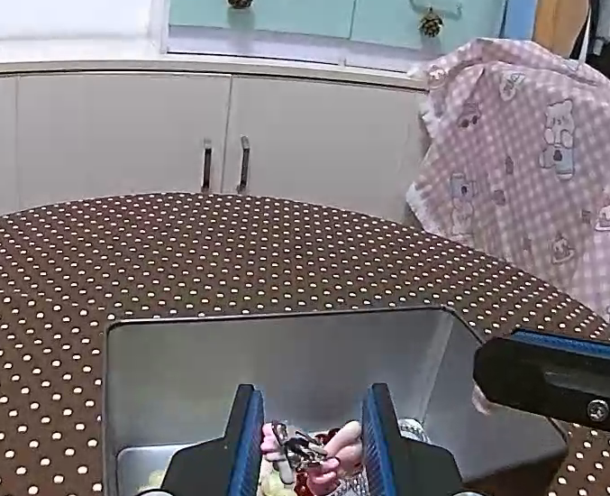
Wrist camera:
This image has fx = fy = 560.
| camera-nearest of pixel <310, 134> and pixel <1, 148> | Pixel <1, 148> |
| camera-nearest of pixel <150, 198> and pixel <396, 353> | Pixel <396, 353> |
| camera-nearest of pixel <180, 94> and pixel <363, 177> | Pixel <180, 94> |
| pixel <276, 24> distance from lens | 102cm |
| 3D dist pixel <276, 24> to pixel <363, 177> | 35cm |
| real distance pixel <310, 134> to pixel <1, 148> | 56cm |
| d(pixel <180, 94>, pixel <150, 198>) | 50cm |
